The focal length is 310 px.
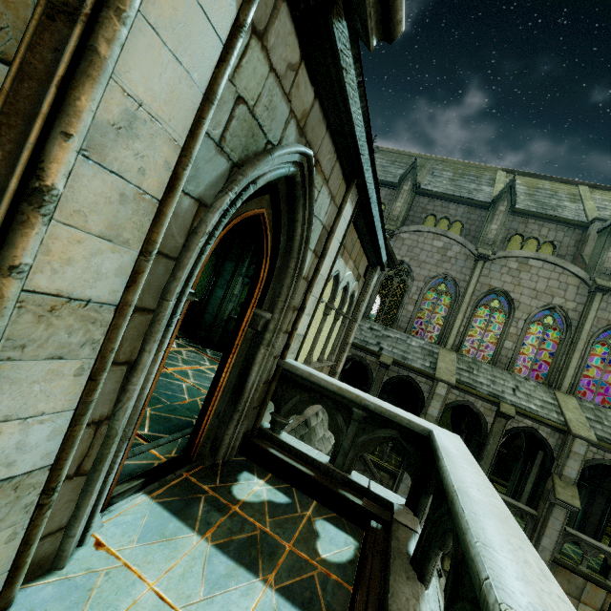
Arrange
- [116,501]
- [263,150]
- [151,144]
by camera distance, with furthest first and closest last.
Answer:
[116,501] > [263,150] > [151,144]

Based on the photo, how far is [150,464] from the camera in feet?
9.98

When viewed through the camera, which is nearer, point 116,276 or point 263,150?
point 116,276

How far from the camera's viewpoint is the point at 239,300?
980cm

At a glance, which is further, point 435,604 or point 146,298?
point 435,604

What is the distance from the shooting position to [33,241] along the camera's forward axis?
112 cm

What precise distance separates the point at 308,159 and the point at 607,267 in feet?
71.5

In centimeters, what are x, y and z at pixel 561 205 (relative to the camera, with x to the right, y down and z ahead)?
(1892, -736, 2255)

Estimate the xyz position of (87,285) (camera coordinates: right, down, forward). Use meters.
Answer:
(-0.99, -0.09, 1.39)

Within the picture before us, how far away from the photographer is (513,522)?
176 centimetres

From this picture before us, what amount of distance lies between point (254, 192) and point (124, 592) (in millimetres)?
2878

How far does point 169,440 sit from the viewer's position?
3561 mm

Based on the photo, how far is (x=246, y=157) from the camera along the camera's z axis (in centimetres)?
211

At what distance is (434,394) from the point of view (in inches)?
617

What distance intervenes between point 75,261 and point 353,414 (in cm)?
327

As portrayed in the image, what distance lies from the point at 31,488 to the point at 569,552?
21736 mm

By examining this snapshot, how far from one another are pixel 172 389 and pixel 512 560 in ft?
17.3

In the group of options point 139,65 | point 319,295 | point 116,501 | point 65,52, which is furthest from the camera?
point 319,295

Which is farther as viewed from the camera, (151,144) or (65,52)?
(151,144)

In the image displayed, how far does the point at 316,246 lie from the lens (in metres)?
3.88

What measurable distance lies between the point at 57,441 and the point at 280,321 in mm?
2365

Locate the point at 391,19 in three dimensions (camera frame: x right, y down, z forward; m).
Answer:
(0.58, -1.93, 2.06)

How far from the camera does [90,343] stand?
1501 mm
